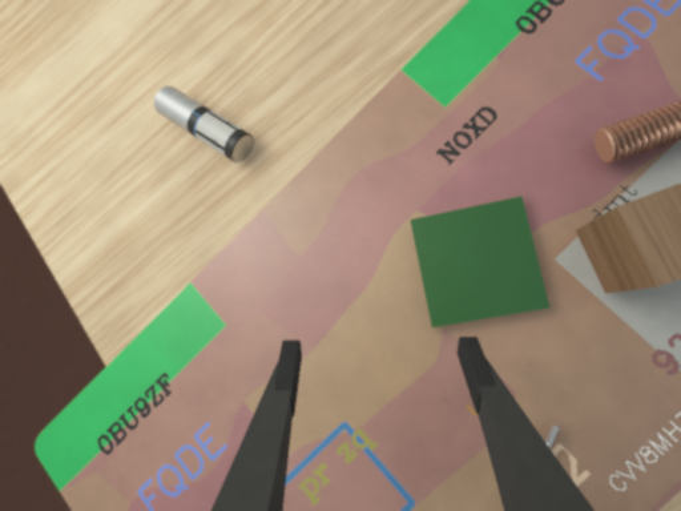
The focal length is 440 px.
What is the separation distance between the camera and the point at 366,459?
0.253 meters

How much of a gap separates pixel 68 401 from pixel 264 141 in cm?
138.1

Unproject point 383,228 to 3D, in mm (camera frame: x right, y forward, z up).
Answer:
(27, 269, 17)

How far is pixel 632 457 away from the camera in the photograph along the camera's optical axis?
0.227 metres

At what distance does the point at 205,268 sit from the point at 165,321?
1.75 inches

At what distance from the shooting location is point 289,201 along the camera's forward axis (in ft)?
0.931

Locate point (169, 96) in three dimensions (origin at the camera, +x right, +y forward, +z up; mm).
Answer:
(-113, 289, 105)

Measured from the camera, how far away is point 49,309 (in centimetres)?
137.3

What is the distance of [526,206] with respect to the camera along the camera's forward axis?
0.833ft

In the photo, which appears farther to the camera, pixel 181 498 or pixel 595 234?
pixel 181 498

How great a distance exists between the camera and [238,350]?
277 mm

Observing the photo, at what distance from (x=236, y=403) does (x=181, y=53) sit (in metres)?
0.248

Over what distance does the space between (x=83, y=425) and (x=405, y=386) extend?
21.6cm

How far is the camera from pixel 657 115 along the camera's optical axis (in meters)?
0.224

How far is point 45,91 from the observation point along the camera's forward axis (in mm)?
336

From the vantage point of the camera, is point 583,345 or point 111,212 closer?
point 583,345

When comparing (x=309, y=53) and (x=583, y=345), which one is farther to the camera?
(x=309, y=53)

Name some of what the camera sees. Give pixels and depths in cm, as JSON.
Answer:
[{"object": "battery", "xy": [204, 124], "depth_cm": 28.0}, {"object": "tile", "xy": [479, 262], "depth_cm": 24.8}, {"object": "block", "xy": [636, 242], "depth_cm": 19.0}]
